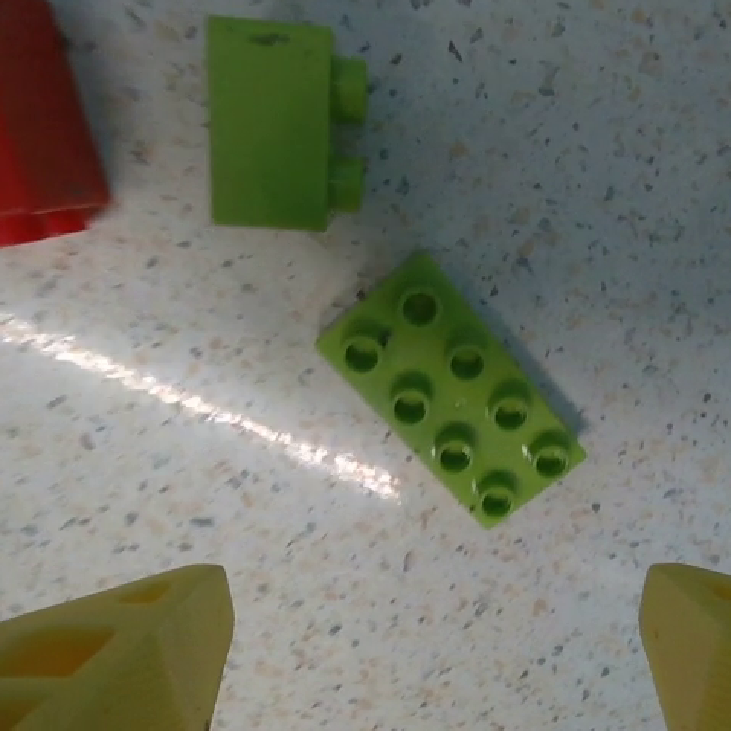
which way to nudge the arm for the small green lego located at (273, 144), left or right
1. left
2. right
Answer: 1.
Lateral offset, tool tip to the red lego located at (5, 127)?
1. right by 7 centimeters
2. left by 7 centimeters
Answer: 2.
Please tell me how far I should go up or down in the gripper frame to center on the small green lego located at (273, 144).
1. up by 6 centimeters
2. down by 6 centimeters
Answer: 1.
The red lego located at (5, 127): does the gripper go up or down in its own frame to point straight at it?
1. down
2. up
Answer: 2.
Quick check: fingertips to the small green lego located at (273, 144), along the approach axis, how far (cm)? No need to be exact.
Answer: 3 centimeters
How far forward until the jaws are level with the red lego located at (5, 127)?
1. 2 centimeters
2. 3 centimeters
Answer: 2.
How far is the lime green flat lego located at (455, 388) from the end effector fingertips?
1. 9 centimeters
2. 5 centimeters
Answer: 2.
